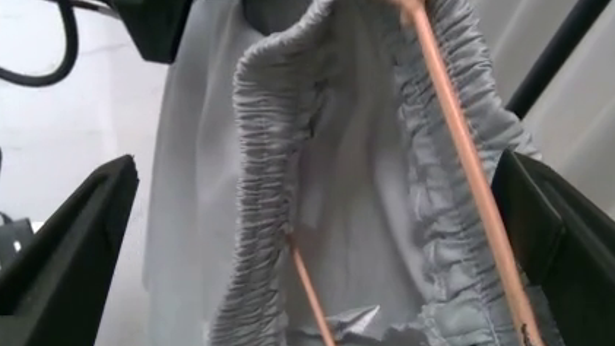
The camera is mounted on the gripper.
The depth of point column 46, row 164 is 1.37 m.
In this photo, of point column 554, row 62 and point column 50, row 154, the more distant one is point column 50, row 154.
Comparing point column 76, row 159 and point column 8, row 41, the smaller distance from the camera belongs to point column 76, row 159.
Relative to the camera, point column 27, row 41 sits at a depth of 1.72 m.
